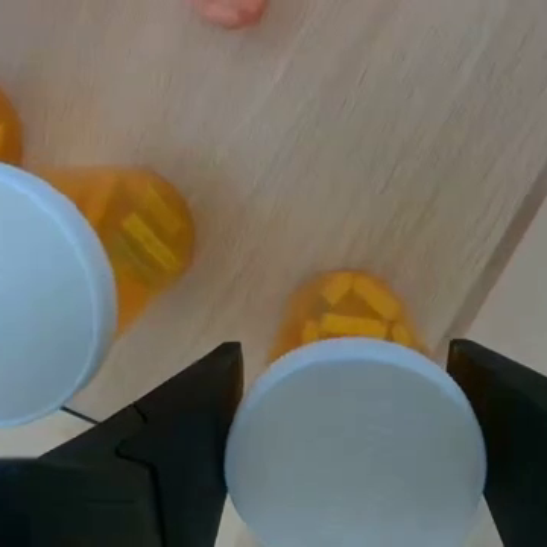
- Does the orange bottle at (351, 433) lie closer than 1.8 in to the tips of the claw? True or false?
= true
